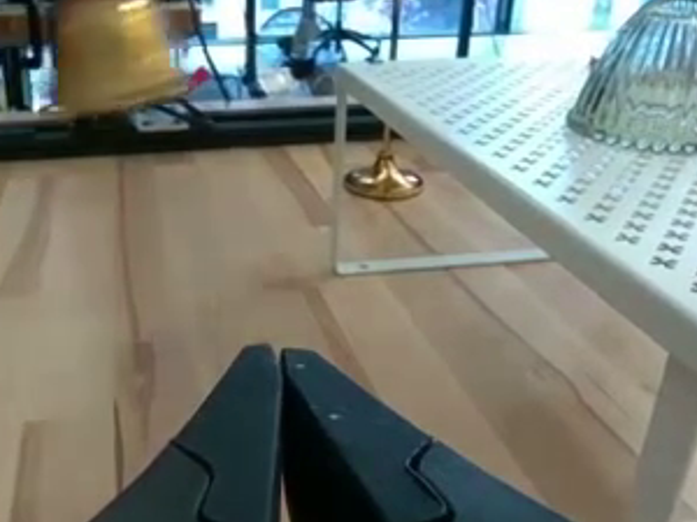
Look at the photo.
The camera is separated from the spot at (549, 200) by 26 cm.
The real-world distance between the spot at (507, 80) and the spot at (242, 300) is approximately 20 cm.
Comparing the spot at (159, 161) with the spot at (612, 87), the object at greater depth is the spot at (159, 161).
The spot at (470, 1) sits 497 cm from the camera.
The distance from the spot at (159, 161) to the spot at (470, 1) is 463 cm.
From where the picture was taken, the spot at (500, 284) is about 51 cm away.
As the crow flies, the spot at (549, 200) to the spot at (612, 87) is 9 cm.
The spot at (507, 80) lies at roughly 43 cm from the camera.
